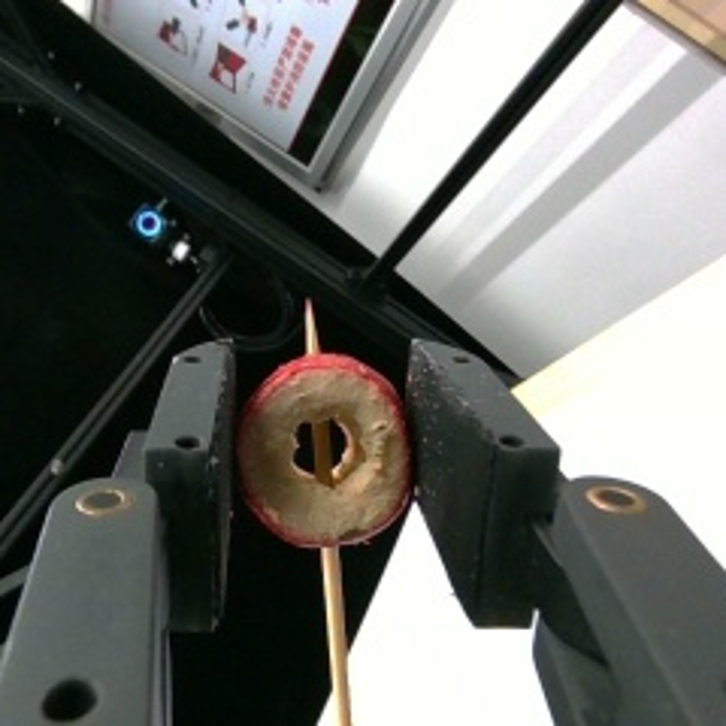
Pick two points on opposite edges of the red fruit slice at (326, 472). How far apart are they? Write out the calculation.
Real size ≈ 3.1 cm
Endpoints: (307, 359), (338, 544)
Apparent size = √((338 − 307)² + (544 − 359)²) = 188 px
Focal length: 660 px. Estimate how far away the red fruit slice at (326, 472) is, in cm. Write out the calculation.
Distance = focal length × real size ÷ apparent size = 660 × 3.1 ÷ 188 = 10.9 cm
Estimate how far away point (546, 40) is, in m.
1.319
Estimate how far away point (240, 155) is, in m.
1.660
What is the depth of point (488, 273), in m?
1.730
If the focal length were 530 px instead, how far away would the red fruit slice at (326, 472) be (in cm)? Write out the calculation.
Distance = focal length × real size ÷ apparent size = 530 × 3.1 ÷ 188 = 8.7 cm
